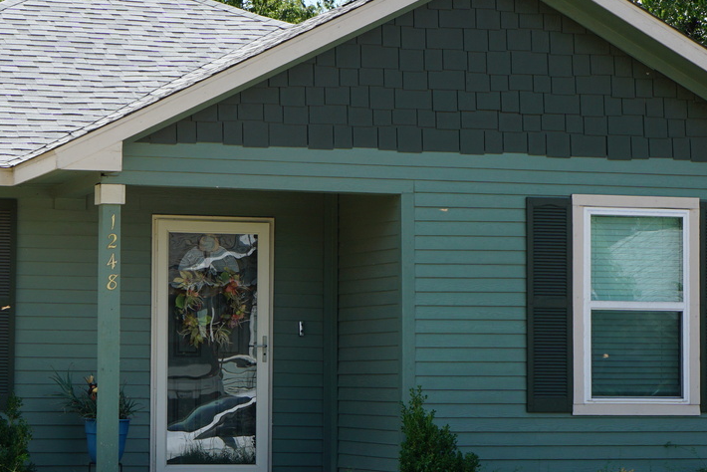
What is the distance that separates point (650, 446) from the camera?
11923 millimetres

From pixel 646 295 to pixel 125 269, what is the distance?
4.11 meters

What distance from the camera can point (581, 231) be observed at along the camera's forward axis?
11.8 meters

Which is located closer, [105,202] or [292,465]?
[105,202]

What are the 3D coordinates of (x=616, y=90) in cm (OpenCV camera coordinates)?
(203, -113, 1196)

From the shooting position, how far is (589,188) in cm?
1182

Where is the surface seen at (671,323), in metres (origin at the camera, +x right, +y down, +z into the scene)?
(2.48, 0.69, 12.05)

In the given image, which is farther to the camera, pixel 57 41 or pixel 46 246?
pixel 57 41

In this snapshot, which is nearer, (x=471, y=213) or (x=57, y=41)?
(x=471, y=213)

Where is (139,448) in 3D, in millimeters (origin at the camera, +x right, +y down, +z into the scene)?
(-1736, 1735, 12000)

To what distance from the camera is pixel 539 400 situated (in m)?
11.6

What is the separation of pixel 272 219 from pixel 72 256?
1756 millimetres

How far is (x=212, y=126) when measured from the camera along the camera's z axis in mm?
10801

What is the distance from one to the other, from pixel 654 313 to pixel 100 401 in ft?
14.5

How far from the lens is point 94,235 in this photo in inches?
466

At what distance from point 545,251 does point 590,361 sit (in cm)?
94

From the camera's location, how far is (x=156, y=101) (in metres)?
10.4

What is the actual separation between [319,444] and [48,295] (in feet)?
8.68

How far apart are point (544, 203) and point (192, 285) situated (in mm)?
2893

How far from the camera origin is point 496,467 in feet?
37.7

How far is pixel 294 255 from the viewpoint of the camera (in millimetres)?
12539
